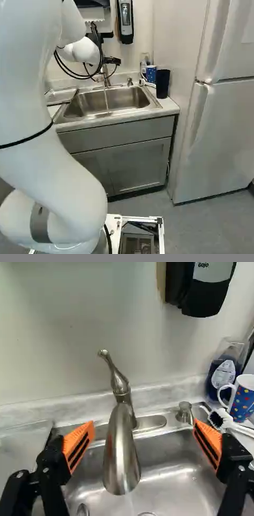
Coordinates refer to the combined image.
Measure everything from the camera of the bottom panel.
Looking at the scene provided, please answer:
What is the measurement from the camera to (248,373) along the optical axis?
0.368m

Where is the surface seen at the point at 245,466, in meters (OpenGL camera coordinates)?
(0.101, -0.066, -0.092)

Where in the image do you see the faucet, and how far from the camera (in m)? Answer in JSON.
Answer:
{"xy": [121, 457], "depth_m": 0.162}

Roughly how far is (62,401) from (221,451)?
45.8 cm

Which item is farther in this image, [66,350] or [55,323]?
[66,350]

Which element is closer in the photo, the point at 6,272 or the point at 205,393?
the point at 6,272

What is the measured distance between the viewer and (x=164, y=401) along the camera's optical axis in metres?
0.483

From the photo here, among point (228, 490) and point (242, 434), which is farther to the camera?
point (242, 434)

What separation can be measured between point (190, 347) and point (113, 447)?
15.11 inches

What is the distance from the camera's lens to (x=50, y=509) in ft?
0.266

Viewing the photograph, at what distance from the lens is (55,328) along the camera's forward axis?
34.1 cm

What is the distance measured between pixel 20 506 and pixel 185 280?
0.371 meters

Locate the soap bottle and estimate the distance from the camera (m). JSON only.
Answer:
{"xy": [225, 372], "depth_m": 0.362}

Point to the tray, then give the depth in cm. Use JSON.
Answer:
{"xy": [18, 445], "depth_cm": 43.3}

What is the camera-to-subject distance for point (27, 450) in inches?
16.37

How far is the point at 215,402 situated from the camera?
0.424m

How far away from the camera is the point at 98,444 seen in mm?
398

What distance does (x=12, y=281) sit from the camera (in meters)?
0.282

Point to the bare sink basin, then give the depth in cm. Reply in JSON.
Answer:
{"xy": [166, 484], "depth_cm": 43.1}

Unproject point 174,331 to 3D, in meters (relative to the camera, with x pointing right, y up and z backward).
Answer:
(0.142, 0.168, -0.364)

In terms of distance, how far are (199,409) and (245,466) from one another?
1.295 ft

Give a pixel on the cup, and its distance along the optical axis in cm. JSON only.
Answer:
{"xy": [249, 400], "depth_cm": 30.9}
